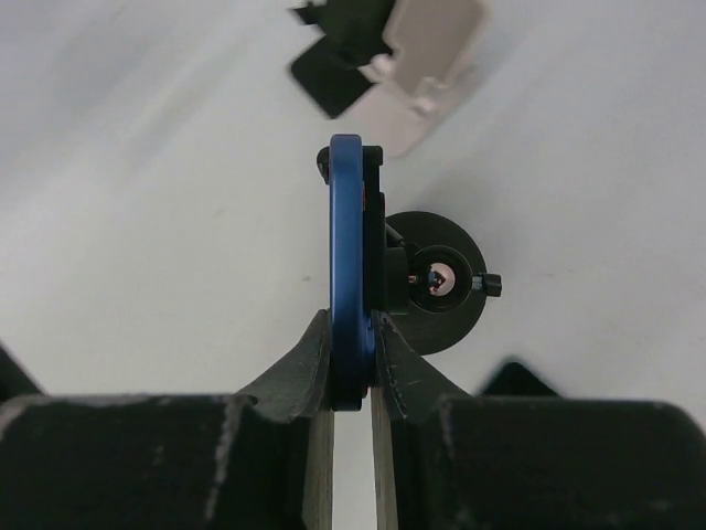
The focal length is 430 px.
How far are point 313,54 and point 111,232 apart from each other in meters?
0.258

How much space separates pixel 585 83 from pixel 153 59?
0.414 m

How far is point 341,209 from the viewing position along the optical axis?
0.341 feet

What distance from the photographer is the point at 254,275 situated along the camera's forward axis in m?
0.396

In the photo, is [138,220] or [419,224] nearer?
[419,224]

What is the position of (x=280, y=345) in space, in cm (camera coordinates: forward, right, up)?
(38.7, -6.9, -6.9)

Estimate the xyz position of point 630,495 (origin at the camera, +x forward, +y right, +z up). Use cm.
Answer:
(3.0, 1.9, -1.6)

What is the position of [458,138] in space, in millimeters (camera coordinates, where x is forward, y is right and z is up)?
(391, 91, 118)

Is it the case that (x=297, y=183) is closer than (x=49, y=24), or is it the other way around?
(x=297, y=183)

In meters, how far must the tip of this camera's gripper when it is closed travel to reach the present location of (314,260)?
0.247

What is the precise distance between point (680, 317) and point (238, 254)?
0.387 metres

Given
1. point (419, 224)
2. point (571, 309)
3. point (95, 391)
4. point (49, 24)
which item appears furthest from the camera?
point (49, 24)

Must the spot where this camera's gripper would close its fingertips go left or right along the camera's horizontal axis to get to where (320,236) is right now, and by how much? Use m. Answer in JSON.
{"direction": "left", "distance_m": 0.033}

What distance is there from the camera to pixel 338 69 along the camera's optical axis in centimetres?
40.3

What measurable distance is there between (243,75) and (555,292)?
35.3cm

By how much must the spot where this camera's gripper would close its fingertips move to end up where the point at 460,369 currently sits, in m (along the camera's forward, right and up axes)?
(0.220, 0.089, -0.070)

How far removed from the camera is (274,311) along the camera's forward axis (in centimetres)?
39.1

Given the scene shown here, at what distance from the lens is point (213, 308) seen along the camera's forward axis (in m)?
0.396

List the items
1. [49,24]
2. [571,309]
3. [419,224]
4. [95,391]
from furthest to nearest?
[49,24] → [95,391] → [571,309] → [419,224]

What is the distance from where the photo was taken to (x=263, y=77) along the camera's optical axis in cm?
41.5

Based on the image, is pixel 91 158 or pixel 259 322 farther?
pixel 91 158

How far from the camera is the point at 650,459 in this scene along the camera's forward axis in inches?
1.22

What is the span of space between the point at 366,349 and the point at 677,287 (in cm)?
36.8

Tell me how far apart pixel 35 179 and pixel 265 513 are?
19.70 inches

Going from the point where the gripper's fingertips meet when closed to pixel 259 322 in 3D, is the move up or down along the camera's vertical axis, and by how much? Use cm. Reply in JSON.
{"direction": "down", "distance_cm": 3.3}

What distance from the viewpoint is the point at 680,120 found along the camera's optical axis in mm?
374

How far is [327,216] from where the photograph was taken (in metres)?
0.395
